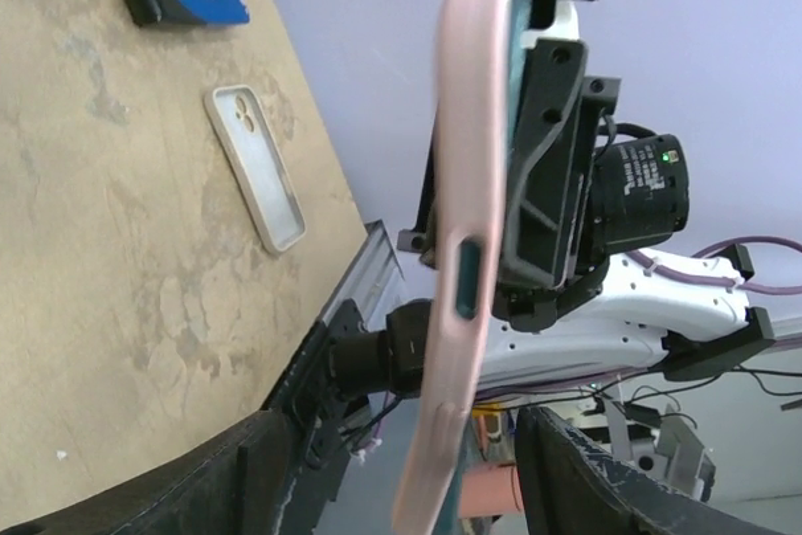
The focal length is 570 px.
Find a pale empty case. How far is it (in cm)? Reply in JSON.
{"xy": [254, 166], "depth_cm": 53.5}
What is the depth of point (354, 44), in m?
0.69
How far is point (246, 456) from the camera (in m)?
0.11
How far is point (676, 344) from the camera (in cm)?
52.6
